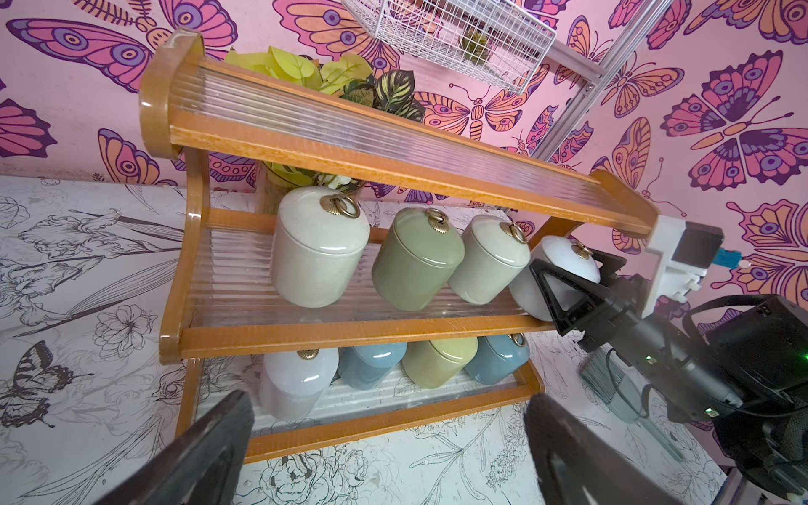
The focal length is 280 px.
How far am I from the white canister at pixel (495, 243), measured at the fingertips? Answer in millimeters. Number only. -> 235
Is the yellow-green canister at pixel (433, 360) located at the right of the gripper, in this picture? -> Yes.
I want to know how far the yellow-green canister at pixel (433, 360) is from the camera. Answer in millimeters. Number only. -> 359
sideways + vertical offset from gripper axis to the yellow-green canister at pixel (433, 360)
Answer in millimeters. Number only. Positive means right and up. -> 54, -193
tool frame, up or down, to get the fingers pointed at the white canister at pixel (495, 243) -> down
